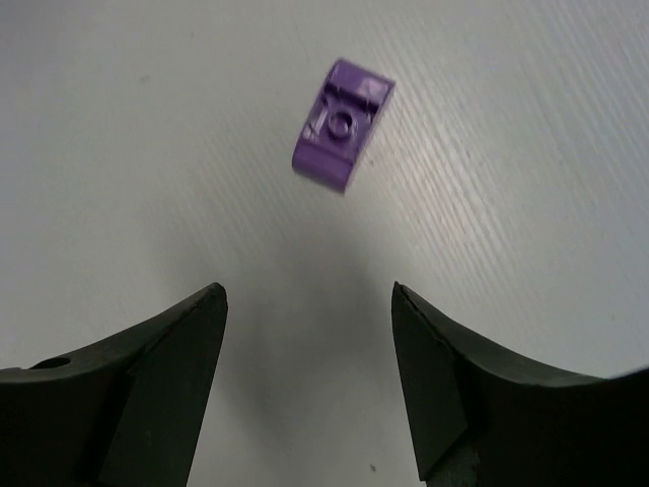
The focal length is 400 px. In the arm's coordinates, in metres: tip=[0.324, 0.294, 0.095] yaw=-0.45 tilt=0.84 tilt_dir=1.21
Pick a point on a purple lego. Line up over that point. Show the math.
Purple lego: pixel (352, 98)
Going straight down, the gripper lands at: (327, 271)
Offset right in the image ≈ 0.014 m
Offset up in the image ≈ 0.088 m
Image right, in the arm's axes = (cos(yaw), sin(yaw)) = (cos(-0.45), sin(-0.45)) = (0.900, -0.435)
Image up, in the arm's axes = (-sin(yaw), cos(yaw)) = (0.435, 0.900)
Move = offset right × image right + offset up × image up = 0.014 × (0.900, -0.435) + 0.088 × (0.435, 0.900) = (0.051, 0.073) m
New position = tip + move = (0.324, 0.294) + (0.051, 0.073) = (0.375, 0.367) m
Distance to move = √(0.051² + 0.073²) = 0.089 m
Lined up already (within 0.02 m)? 0.089 ≥ 0.02, so no
